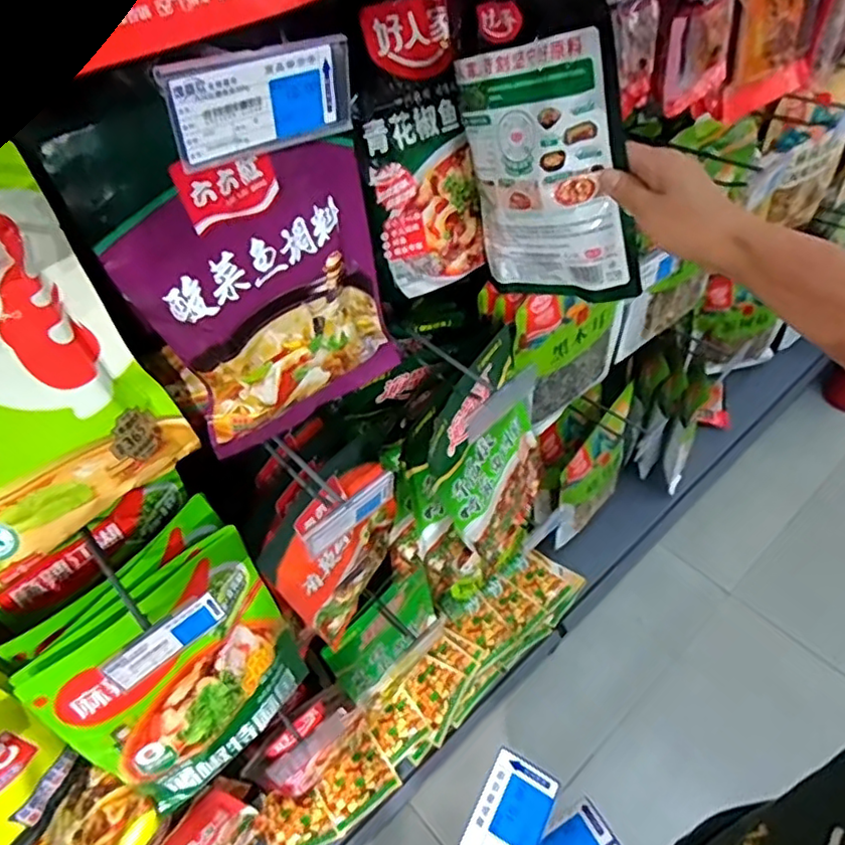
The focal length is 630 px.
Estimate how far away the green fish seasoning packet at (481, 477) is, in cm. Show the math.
Edge pixels: (446, 514), (535, 439)
Physical size: about 15.3 cm
Size in the image = sqrt((535 - 446)^2 + (514 - 439)^2) = 116 px
Distance from the camera = focal length * physical size / size in the image = 630 * 15.3 / 116 = 83.1 cm
